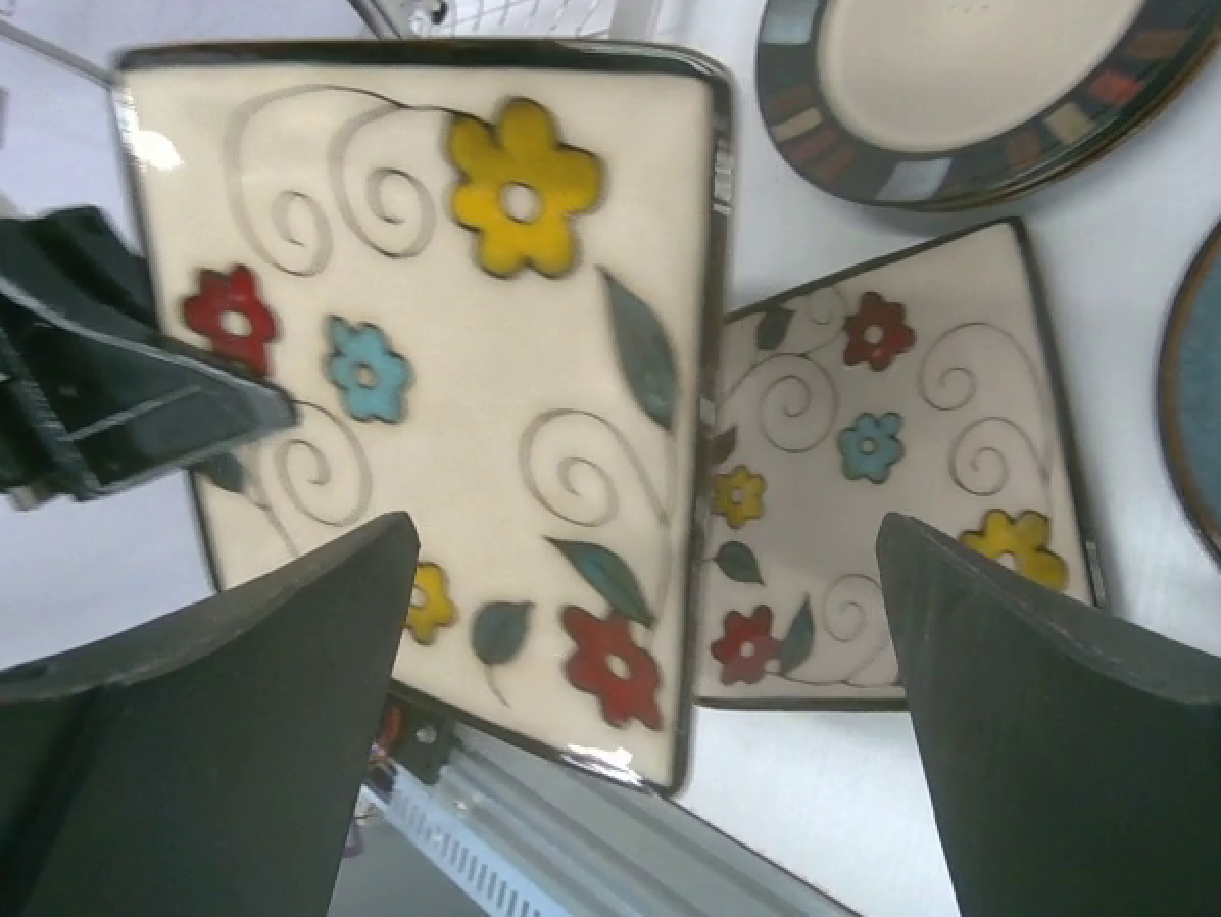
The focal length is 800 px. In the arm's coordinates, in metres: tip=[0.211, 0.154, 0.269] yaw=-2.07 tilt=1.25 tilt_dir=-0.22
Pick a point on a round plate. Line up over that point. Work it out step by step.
Round plate: at (942, 70)
Going straight down, the gripper lands at: (1034, 600)
Offset right in the image ≈ -0.002 m
Offset up in the image ≈ 0.247 m
Image right, in the arm's axes = (cos(yaw), sin(yaw)) = (cos(-2.07), sin(-2.07)) = (-0.479, -0.878)
Image up, in the arm's axes = (-sin(yaw), cos(yaw)) = (0.878, -0.479)
Move = offset right * image right + offset up * image up = -0.002 * (-0.479, -0.878) + 0.247 * (0.878, -0.479) = (0.218, -0.117) m
Goal = tip + move = (0.211, 0.154) + (0.218, -0.117) = (0.429, 0.037) m
Distance to move = sqrt(0.218^2 + (-0.117)^2) = 0.247 m
Lined up already (within 0.02 m)? 0.247 >= 0.02, so no
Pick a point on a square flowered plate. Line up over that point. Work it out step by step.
Square flowered plate: at (433, 237)
Going straight down, the gripper lands at: (1034, 600)
Offset right in the image ≈ -0.074 m
Offset up in the image ≈ 0.088 m
Image right, in the arm's axes = (cos(yaw), sin(yaw)) = (cos(-2.07), sin(-2.07)) = (-0.479, -0.878)
Image up, in the arm's axes = (-sin(yaw), cos(yaw)) = (0.878, -0.479)
Move = offset right * image right + offset up * image up = -0.074 * (-0.479, -0.878) + 0.088 * (0.878, -0.479) = (0.113, 0.023) m
Goal = tip + move = (0.211, 0.154) + (0.113, 0.023) = (0.324, 0.177) m
Distance to move = sqrt(0.113^2 + 0.023^2) = 0.115 m
Lined up already (within 0.02 m)? 0.115 >= 0.02, so no
